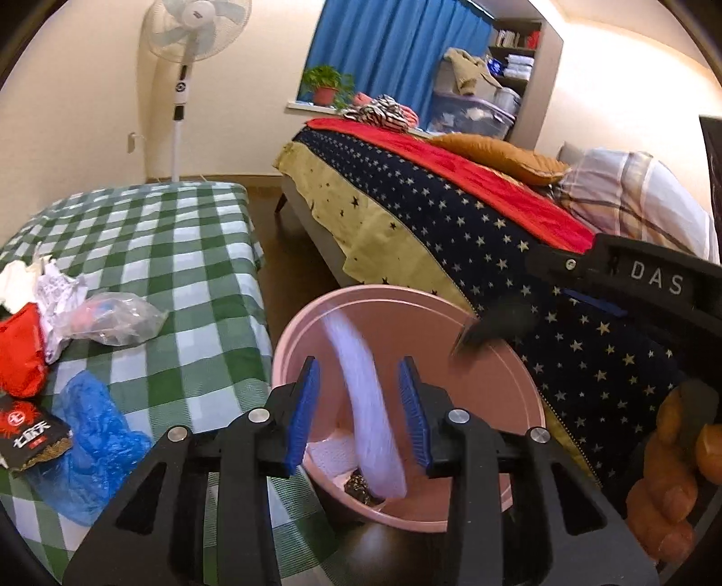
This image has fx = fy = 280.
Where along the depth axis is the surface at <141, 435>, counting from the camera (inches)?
4.0 inches

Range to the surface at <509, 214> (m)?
0.269 meters

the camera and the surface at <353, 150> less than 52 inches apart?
yes

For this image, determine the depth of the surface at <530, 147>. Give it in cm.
198.7 centimeters

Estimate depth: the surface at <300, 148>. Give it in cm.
85.1 centimeters

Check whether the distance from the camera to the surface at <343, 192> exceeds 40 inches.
no

